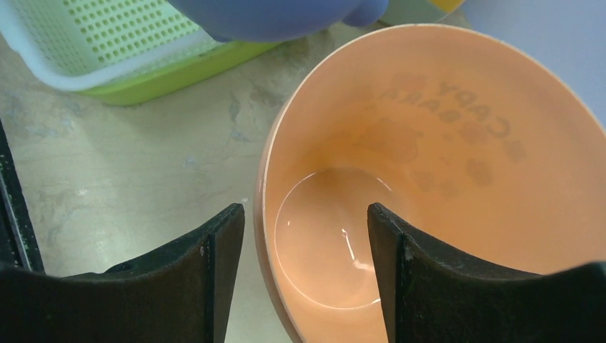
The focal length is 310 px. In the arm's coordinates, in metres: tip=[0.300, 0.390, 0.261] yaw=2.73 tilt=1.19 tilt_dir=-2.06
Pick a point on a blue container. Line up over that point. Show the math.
Blue container: pixel (286, 21)
Where the gripper would land: (269, 244)
Error right in the picture ≈ -0.009 m (as if seen from straight overhead; perspective puts the point's pixel right of the landing spot)
Error up in the picture ≈ 0.124 m
Picture right, in the arm's axes = (cos(yaw), sin(yaw)) = (cos(2.73), sin(2.73)) = (-0.916, 0.400)
Picture up, in the arm's axes = (-sin(yaw), cos(yaw)) = (-0.400, -0.916)
Move = error right · picture right + error up · picture up = -0.009 · (-0.916, 0.400) + 0.124 · (-0.400, -0.916) = (-0.041, -0.117) m
Target = tip + move = (0.300, 0.390) + (-0.041, -0.117) = (0.259, 0.273) m
Distance to move = √((-0.041)² + (-0.117)²) = 0.124 m
Lined up before the move (within 0.02 m)? 0.124 ≥ 0.02, so no
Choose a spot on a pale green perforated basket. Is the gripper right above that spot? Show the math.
Pale green perforated basket: pixel (121, 51)
Where the gripper would land: (269, 244)
Error right in the picture ≈ -0.202 m
Error up in the picture ≈ 0.243 m
Picture right, in the arm's axes = (cos(yaw), sin(yaw)) = (cos(2.73), sin(2.73)) = (-0.916, 0.400)
Picture up, in the arm's axes = (-sin(yaw), cos(yaw)) = (-0.400, -0.916)
Move = error right · picture right + error up · picture up = -0.202 · (-0.916, 0.400) + 0.243 · (-0.400, -0.916) = (0.088, -0.303) m
Target = tip + move = (0.300, 0.390) + (0.088, -0.303) = (0.388, 0.087) m
Distance to move = √(0.088² + (-0.303)²) = 0.316 m
Lined up (within 0.02 m)? 0.316 ≥ 0.02, so no
